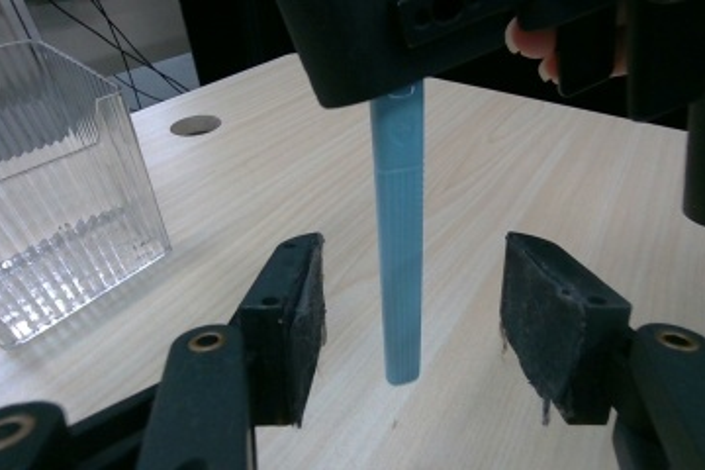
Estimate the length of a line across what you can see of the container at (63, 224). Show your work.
Physical size ≈ 14.1 cm
Edge pixels: (67, 57), (67, 314)
Apparent size = 314 - 57 = 257 px
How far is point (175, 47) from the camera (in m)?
1.63
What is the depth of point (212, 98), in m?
0.48
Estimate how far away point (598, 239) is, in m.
0.29
